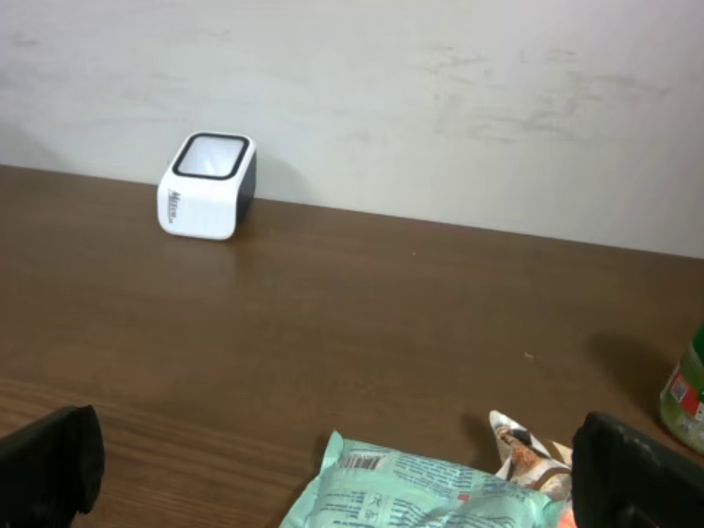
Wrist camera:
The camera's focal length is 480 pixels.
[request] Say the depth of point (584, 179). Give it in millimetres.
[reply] It's roughly 568 millimetres from the lens.
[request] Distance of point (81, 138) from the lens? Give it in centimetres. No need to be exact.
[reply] It's roughly 65 centimetres from the lens.
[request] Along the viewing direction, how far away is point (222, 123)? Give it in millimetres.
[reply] 607 millimetres, roughly.
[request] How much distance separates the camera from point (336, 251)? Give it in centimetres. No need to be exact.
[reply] It's roughly 53 centimetres from the lens.
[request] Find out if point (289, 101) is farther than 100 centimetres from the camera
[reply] no
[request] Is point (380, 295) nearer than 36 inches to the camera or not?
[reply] yes
